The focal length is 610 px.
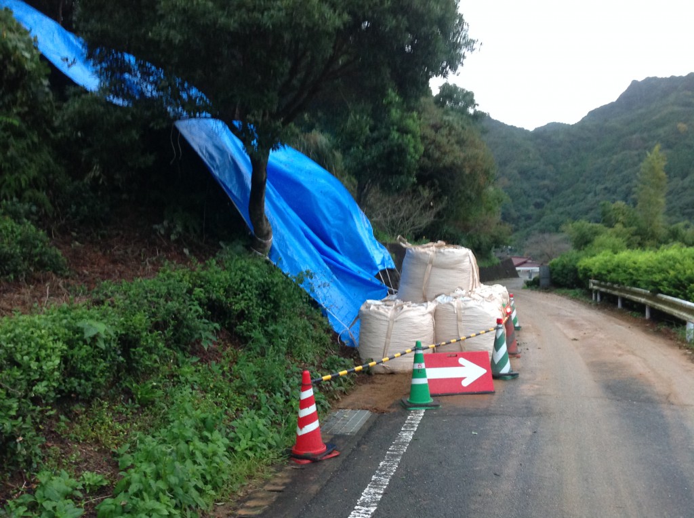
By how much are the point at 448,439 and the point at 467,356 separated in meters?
2.03

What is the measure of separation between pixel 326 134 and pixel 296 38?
11.0 m

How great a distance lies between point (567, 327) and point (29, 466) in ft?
41.8

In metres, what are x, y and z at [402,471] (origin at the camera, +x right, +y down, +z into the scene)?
(0.45, 1.73, 4.95)

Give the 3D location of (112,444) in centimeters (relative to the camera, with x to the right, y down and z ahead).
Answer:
(-184, 145, 476)

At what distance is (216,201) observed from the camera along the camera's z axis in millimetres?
10812

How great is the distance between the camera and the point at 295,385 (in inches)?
277

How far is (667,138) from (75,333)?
76.3 metres

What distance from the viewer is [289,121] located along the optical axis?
9.32 meters

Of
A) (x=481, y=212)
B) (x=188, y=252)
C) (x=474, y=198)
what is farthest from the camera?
(x=481, y=212)

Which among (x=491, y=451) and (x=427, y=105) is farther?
(x=427, y=105)

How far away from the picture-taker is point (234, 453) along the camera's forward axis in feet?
17.0

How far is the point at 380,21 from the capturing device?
8.23m

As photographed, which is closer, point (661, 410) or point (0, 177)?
point (661, 410)

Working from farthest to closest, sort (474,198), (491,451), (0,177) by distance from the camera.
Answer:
1. (474,198)
2. (0,177)
3. (491,451)

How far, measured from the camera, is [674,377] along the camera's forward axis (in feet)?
26.9

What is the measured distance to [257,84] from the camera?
8.24 metres

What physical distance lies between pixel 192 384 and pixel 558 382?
4850mm

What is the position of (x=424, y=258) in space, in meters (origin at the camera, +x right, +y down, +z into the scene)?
(1.34, -0.01, 10.52)

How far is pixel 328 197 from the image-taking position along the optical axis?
39.6 feet

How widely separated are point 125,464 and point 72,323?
1272 millimetres

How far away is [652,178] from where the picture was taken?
36.5 meters

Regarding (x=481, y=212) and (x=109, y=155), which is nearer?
(x=109, y=155)
